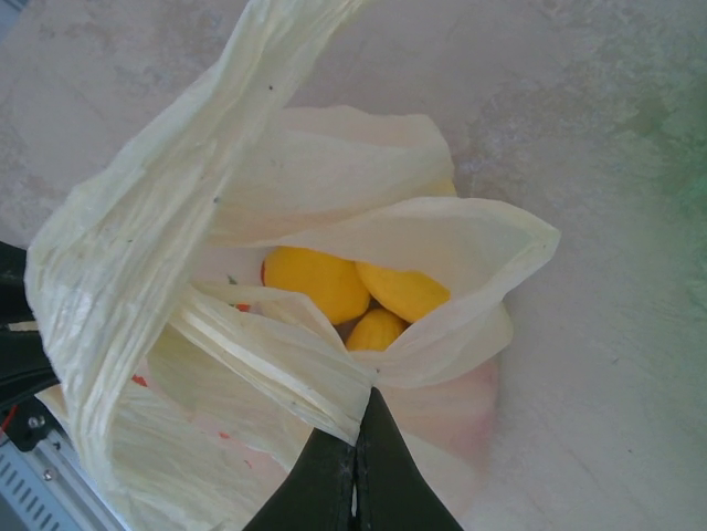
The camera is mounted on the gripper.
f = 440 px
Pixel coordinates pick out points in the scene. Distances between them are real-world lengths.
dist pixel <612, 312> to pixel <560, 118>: 6.0 in
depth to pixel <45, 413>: 15.9 in
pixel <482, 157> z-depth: 13.8 in
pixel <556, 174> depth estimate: 13.2 in
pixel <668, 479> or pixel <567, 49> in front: Pixel <668, 479>
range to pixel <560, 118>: 13.4 in
